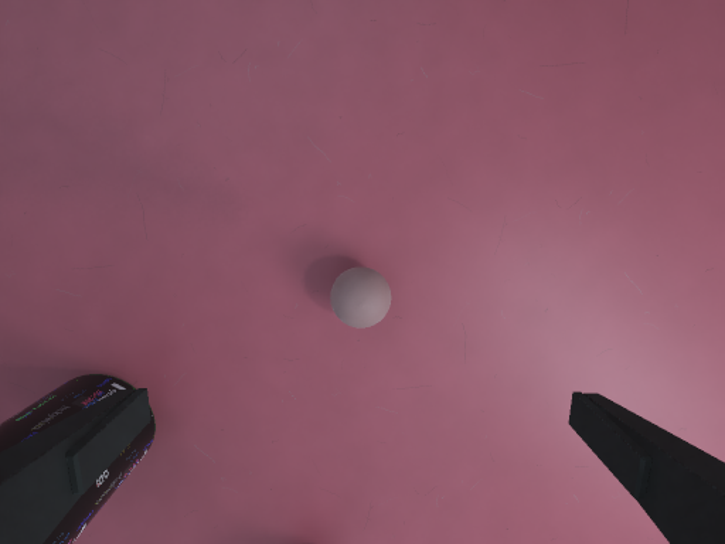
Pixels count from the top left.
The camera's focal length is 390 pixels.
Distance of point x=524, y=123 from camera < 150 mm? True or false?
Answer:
false
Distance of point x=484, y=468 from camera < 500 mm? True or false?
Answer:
true
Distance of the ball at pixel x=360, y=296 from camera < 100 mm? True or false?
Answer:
false
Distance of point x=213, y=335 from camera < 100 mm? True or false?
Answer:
false
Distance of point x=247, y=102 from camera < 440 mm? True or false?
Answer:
true
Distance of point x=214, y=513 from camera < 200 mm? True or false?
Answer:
false
